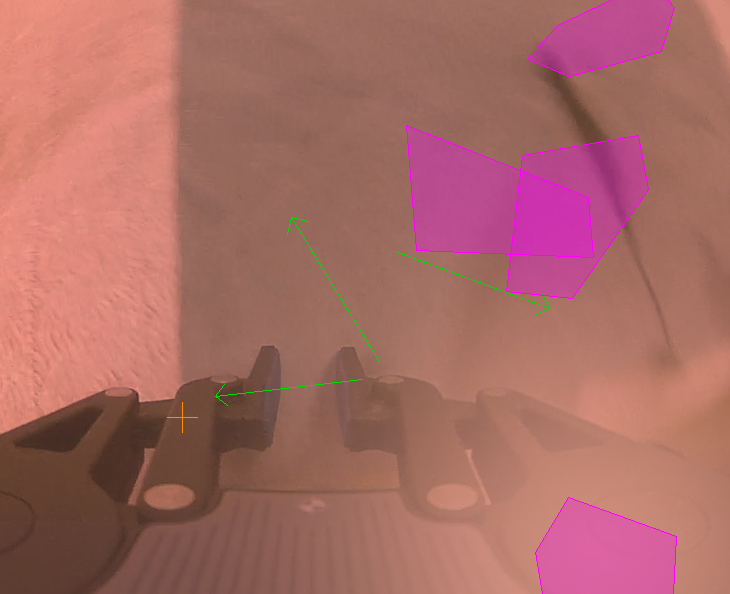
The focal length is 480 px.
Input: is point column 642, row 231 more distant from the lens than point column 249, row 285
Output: Yes.
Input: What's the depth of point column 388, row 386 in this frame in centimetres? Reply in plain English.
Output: Estimated at 10.9 cm.
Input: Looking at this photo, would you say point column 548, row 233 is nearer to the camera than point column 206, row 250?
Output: No.
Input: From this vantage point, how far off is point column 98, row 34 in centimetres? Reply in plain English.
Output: The camera is 18.2 cm from point column 98, row 34.
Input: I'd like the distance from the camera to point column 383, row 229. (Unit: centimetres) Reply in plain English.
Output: About 19.2 cm from the camera.
